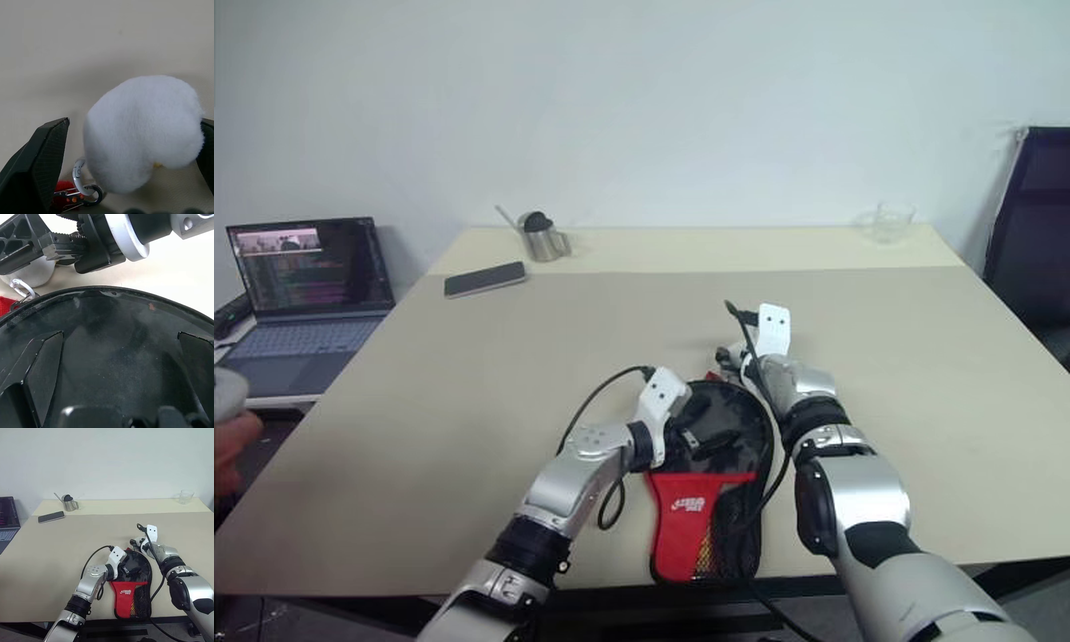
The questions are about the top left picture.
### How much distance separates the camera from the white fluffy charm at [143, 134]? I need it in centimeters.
Estimated at 7 centimeters.

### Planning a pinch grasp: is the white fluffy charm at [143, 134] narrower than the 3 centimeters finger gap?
no

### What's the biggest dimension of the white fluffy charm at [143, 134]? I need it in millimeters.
About 62 millimeters.

